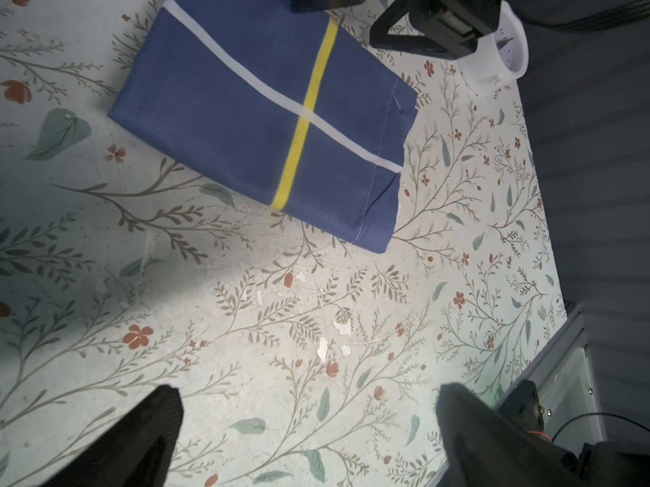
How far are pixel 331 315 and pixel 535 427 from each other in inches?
13.67

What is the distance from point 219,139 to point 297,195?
59 millimetres

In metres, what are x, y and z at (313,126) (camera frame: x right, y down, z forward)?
(-0.009, -0.082, 0.203)

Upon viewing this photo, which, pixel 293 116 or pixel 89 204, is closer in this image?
pixel 89 204

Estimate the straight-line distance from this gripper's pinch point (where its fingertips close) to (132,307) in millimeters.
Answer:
120

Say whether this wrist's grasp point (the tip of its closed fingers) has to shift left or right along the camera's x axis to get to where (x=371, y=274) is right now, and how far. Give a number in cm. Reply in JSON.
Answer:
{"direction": "right", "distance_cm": 4.8}

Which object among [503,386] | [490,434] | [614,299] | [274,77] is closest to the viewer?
[490,434]

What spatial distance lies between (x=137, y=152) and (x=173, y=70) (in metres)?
0.049

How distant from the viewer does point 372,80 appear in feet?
0.776

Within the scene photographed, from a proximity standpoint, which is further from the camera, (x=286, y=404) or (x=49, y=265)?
(x=286, y=404)

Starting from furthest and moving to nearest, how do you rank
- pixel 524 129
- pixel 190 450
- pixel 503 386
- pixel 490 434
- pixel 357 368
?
pixel 524 129 → pixel 503 386 → pixel 357 368 → pixel 190 450 → pixel 490 434

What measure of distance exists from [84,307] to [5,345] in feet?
0.110

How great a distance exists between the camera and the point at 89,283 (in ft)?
0.461

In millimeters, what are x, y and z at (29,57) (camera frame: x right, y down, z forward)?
(-156, -92, 132)

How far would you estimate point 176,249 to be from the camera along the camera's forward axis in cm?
16.5

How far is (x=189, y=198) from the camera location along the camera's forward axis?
6.71 inches

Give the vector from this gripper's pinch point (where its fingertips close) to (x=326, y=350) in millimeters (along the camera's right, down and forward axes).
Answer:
(7, 29, 123)

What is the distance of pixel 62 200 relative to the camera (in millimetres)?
136

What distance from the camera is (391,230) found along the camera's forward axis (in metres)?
0.240

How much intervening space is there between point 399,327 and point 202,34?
26.3 cm

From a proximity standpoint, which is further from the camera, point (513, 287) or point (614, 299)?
point (614, 299)

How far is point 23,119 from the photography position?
0.130 meters

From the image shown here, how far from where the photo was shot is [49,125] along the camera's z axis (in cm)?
13.5

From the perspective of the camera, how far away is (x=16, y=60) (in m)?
0.129

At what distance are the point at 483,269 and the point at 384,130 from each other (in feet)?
0.705

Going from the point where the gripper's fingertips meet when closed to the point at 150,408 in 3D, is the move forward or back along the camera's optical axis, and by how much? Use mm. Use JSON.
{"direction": "back", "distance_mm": 17}

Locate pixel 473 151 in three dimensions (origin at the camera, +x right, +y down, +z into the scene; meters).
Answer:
(0.184, -0.108, 0.355)
